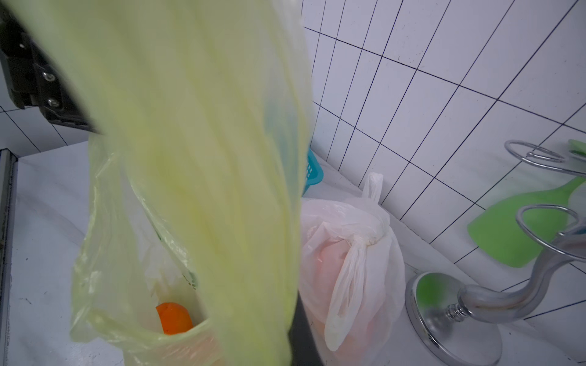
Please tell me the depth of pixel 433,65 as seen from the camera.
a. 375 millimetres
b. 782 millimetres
a.

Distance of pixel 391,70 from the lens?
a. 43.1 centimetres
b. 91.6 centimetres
a.

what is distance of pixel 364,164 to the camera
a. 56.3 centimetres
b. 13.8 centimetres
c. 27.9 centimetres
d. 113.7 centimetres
a.

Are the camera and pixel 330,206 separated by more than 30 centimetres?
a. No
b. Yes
b.

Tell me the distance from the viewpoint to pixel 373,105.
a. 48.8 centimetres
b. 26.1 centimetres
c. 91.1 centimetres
a.

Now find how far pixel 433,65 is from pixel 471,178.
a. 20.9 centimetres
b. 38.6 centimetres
a.

